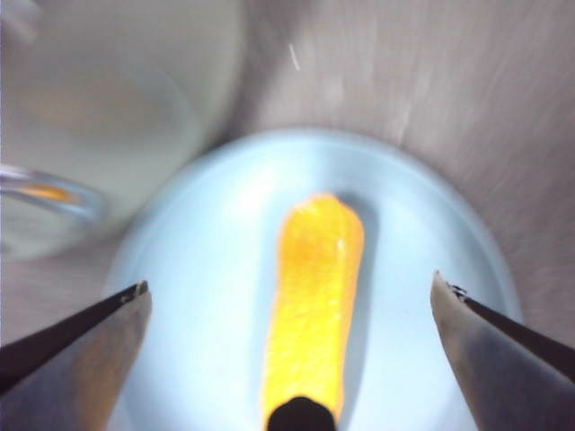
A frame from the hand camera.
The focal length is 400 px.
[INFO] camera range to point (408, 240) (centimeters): 21.3
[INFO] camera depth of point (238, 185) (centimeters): 23.0
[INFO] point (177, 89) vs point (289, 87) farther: point (289, 87)
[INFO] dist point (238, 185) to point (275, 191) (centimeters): 2.1
